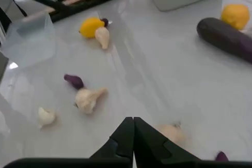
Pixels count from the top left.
Question: What's the lateral misalignment of the large dark eggplant @ <234, 41> relative to the jaws?
(A) left by 0.196 meters (B) right by 0.196 meters
Answer: B

Question: Relative to the claw's center line in the wrist camera, how far up or down is the large dark eggplant @ <234, 41>?
(A) up by 0.039 meters (B) down by 0.039 meters
Answer: A

Question: How far is it, along the gripper's heading, from the fingertips to the large dark eggplant @ <234, 41>?
(A) 0.346 meters (B) 0.132 meters (C) 0.561 meters (D) 0.214 meters
Answer: D

